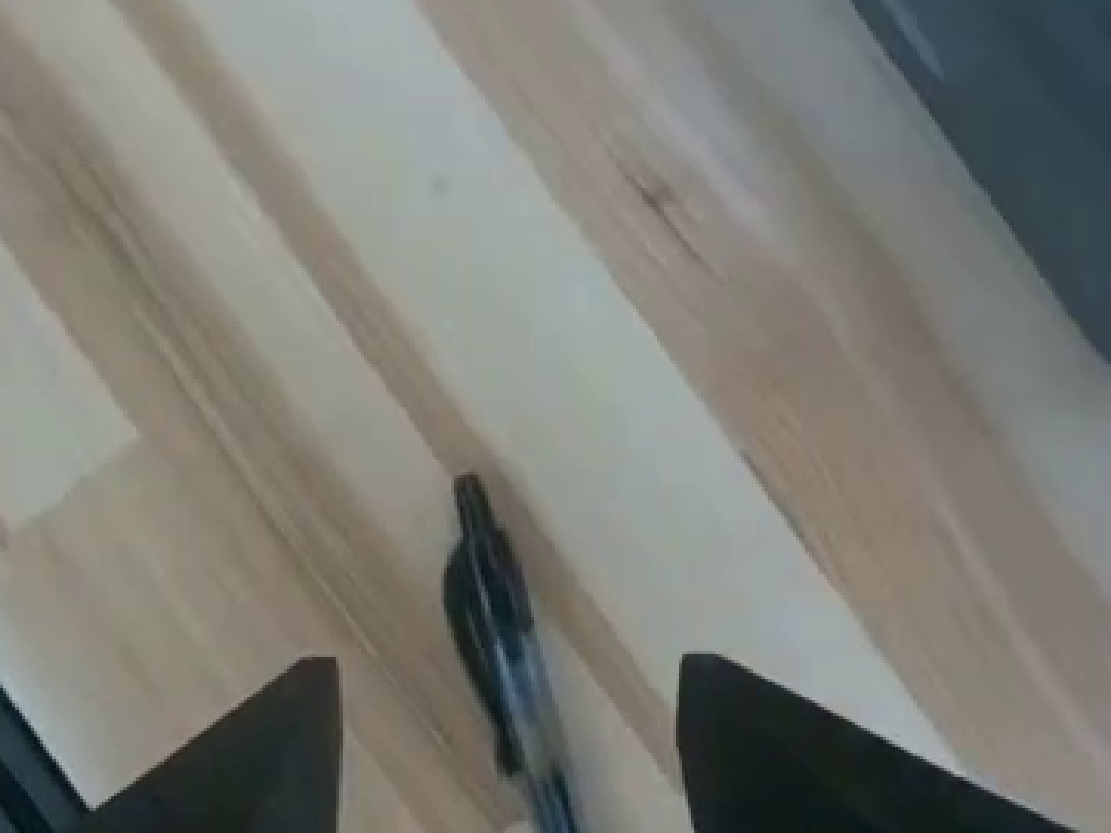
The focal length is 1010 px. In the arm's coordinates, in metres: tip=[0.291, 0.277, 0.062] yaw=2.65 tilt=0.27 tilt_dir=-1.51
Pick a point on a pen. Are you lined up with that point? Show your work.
Pen: at (489, 609)
Spot straight below the gripper: (532, 566)
Offset right in the image ~ -0.007 m
Offset up in the image ~ -0.007 m
Image right, in the arm's axes = (cos(yaw), sin(yaw)) = (cos(2.65), sin(2.65)) = (-0.882, 0.472)
Image up, in the arm's axes = (-sin(yaw), cos(yaw)) = (-0.472, -0.882)
Move = offset right * image right + offset up * image up = -0.007 * (-0.882, 0.472) + (-0.007) * (-0.472, -0.882) = (0.009, 0.003) m
Target = tip + move = (0.291, 0.277) + (0.009, 0.003) = (0.300, 0.280) m
Length of the move = sqrt(0.009**2 + 0.003**2) = 0.009 m
Lined up (within 0.02 m)? 0.009 < 0.02, so yes
